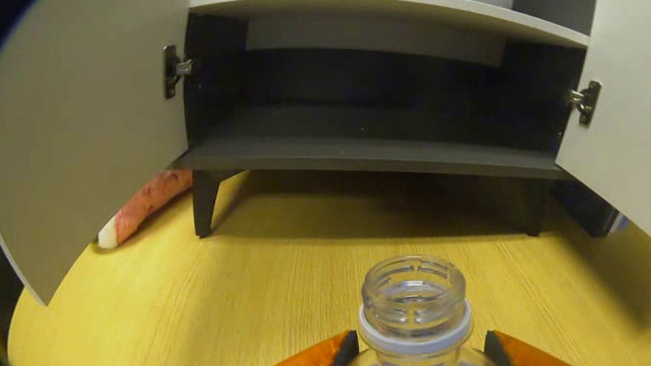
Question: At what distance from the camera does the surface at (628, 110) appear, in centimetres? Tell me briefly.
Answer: Roughly 18.6 cm.

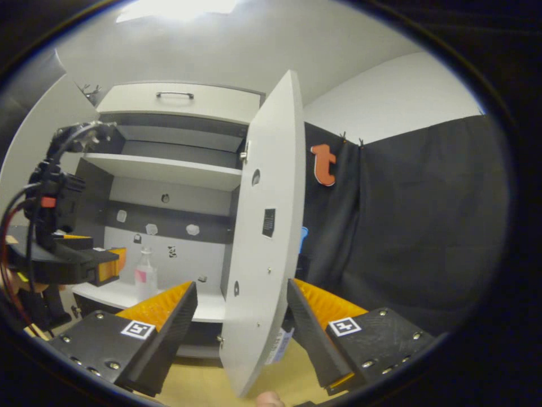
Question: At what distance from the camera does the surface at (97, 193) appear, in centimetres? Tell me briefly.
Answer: Roughly 40.7 cm.

